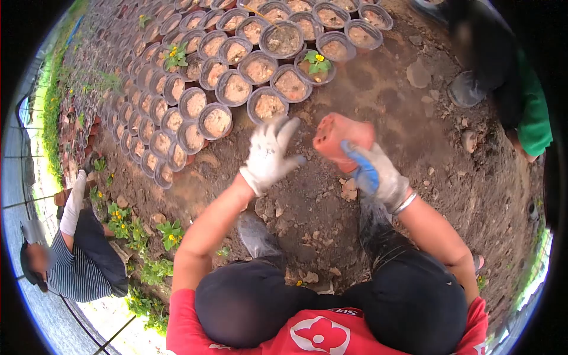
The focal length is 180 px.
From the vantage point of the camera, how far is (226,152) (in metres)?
0.521

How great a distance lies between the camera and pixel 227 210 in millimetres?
328

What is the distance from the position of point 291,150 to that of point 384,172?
29.4 centimetres

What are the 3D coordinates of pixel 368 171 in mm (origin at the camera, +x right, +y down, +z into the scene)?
(133, -25, 252)

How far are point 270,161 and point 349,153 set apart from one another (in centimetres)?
14.4

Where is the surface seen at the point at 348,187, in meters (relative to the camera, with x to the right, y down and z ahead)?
(0.191, -0.001, 0.487)

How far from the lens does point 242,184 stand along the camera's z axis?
0.346 metres

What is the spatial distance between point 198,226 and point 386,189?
0.334 metres

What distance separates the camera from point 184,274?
0.800 ft

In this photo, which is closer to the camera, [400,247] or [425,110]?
[400,247]

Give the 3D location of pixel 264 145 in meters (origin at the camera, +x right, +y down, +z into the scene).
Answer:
(-0.031, -0.081, 0.338)

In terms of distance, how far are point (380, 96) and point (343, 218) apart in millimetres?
367

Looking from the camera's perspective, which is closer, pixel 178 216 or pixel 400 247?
pixel 400 247

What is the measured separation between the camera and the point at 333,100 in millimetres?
435

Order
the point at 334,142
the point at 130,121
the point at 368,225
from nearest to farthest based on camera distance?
the point at 334,142, the point at 368,225, the point at 130,121

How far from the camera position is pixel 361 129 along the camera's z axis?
0.264 m

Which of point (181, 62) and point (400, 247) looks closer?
point (400, 247)

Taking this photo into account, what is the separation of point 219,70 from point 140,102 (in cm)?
33.8

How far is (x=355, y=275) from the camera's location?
0.546m

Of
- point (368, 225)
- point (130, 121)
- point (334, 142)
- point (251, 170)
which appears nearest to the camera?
point (334, 142)

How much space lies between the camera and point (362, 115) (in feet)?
1.423

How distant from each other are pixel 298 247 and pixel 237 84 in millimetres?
506

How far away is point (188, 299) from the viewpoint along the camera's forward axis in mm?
191
